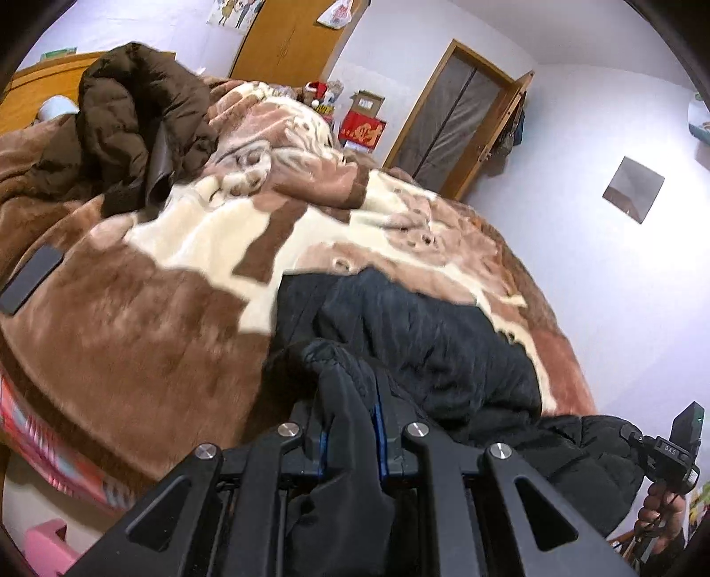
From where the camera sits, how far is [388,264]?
631 mm

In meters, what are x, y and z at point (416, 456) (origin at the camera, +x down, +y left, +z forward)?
(0.045, -0.019, 0.071)

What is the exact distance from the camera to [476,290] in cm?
71.6

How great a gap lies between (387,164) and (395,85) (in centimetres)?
92.9

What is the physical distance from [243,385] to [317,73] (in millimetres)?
2450

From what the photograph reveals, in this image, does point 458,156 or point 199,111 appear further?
point 458,156

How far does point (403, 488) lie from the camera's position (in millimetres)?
66

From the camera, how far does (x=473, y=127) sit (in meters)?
2.52

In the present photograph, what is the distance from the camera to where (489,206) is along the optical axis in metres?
2.33

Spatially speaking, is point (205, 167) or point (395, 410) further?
point (205, 167)

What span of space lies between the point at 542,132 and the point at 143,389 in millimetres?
2917

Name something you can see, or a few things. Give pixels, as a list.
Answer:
- black padded jacket (425, 337)
- brown padded coat (132, 119)
- dark flat phone (29, 279)

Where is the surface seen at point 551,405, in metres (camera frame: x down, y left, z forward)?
(0.237, -0.473, 0.485)

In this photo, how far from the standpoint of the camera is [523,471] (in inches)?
2.07

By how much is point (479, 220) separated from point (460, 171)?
1.81m

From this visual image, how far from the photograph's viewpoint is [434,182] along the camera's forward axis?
10.160ft

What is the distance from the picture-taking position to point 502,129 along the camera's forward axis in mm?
1723

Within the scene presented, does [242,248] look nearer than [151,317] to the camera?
No
